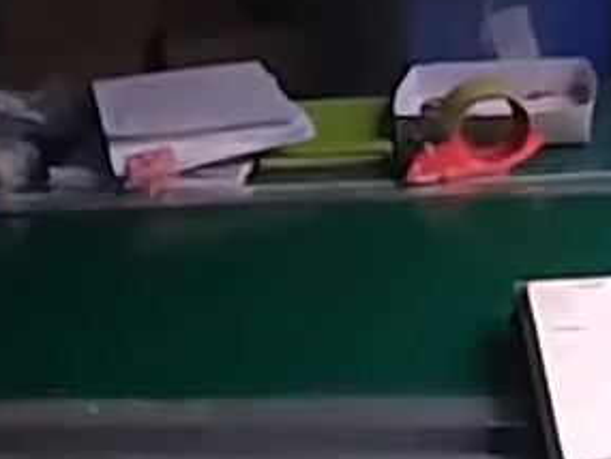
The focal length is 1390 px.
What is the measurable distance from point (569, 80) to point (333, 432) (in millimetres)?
652

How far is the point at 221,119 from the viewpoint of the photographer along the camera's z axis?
1422 millimetres

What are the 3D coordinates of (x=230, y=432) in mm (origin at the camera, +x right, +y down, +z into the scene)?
(-56, 152, 1034)

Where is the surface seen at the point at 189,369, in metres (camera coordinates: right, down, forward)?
(-0.119, 0.144, 1.420)

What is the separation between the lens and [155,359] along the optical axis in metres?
1.414

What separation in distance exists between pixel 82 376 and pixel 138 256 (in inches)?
5.73

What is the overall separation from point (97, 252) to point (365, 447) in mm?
510

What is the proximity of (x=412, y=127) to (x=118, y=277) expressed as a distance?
342mm

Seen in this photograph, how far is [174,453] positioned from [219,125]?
0.486 metres

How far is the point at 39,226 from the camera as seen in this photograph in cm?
139.4

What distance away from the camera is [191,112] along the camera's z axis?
1.430m

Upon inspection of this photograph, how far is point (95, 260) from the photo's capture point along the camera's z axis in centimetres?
141.9

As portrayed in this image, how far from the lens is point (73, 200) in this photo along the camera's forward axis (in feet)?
4.670

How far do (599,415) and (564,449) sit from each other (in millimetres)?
42

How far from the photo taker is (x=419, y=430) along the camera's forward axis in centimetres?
102.1

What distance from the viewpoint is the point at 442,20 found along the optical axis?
7.718 ft

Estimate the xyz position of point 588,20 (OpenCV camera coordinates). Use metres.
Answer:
(0.463, -0.341, 2.347)

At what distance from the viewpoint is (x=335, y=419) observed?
1.047 metres
